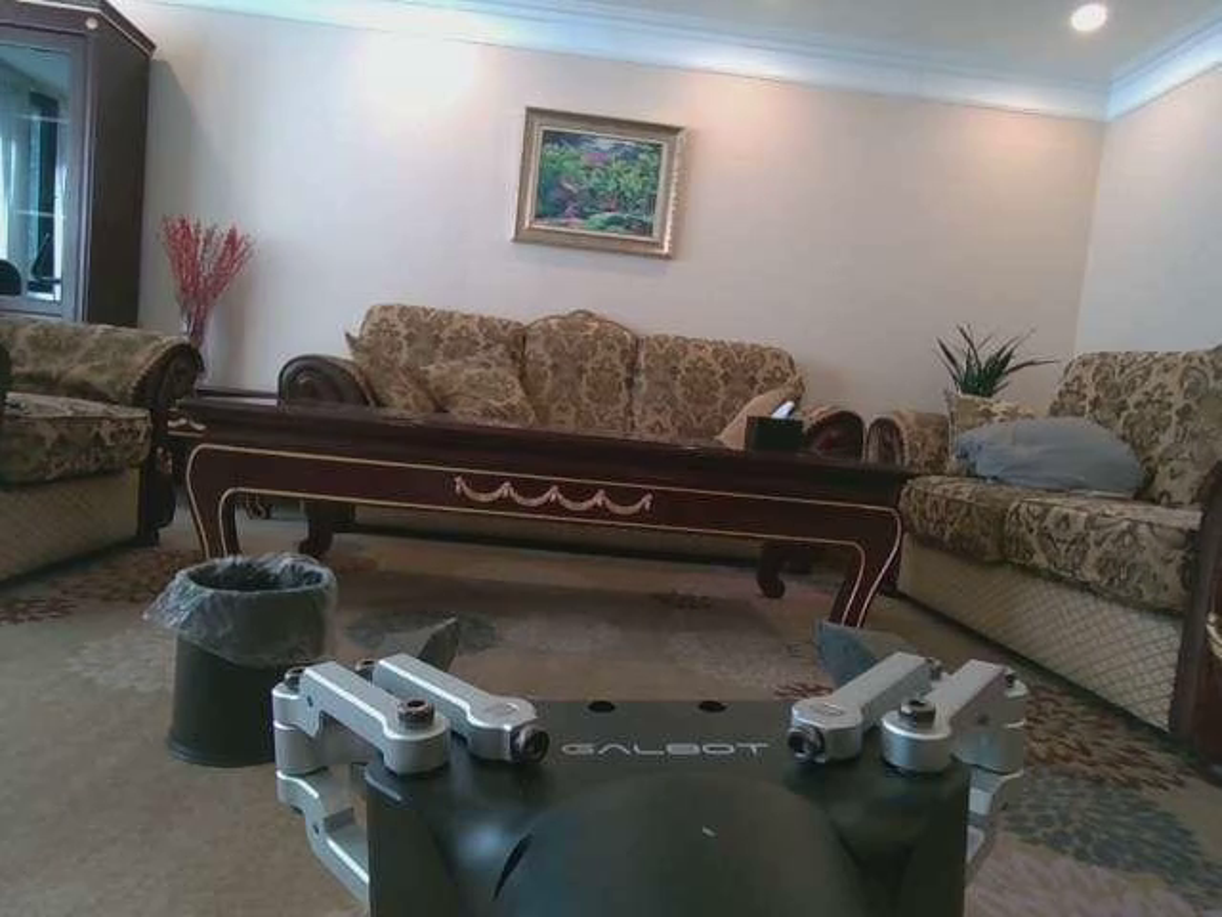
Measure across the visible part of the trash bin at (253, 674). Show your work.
Physical size ≈ 33.2 cm
Opposite edges: (233, 559), (269, 760)
Size in pixels = √((269 − 233)² + (760 − 559)²) = 204 px
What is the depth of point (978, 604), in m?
2.13
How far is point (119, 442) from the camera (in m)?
1.99
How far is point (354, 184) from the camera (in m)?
3.63
